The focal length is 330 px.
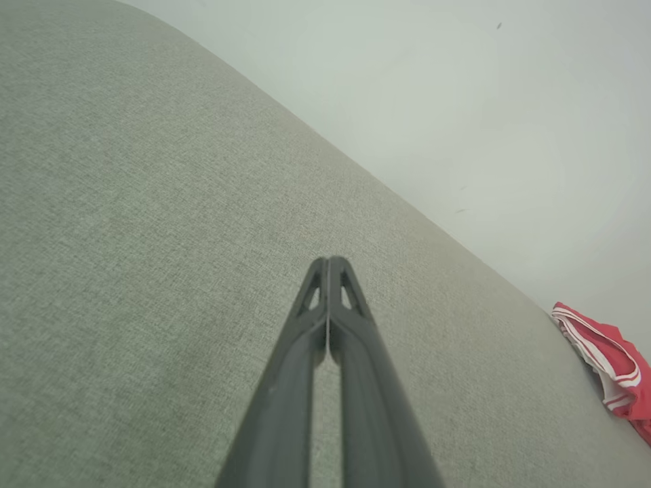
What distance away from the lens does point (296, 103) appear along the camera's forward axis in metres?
0.583

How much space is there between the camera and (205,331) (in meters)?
0.165

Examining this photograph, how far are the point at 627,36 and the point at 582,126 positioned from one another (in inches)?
5.21

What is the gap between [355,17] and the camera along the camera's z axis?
0.507m

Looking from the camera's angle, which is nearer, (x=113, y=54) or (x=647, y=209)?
(x=113, y=54)

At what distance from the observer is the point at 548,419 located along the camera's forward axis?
0.288 m

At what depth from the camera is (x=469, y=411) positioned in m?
0.236

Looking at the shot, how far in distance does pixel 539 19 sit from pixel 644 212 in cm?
40.5

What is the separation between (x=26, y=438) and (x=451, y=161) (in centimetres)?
63.5

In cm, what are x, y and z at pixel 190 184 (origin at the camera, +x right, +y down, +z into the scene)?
(-8.9, -4.0, 21.8)

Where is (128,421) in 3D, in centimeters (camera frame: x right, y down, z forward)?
(-8.1, 7.3, 12.8)

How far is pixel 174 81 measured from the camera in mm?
297

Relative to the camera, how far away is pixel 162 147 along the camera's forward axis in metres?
0.226

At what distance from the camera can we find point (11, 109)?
179 mm

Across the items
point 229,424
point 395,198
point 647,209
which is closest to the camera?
point 229,424

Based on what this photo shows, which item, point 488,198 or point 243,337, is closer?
point 243,337

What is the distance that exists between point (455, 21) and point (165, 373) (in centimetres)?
58.8

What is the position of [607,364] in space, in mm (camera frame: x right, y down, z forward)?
(390, 167, 429)

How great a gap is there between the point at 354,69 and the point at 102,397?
1.842ft

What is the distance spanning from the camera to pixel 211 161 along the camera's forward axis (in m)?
0.246

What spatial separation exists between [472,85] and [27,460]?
0.641 meters

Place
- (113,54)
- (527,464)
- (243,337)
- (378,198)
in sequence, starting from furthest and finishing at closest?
1. (378,198)
2. (113,54)
3. (527,464)
4. (243,337)

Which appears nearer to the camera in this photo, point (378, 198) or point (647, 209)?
point (378, 198)
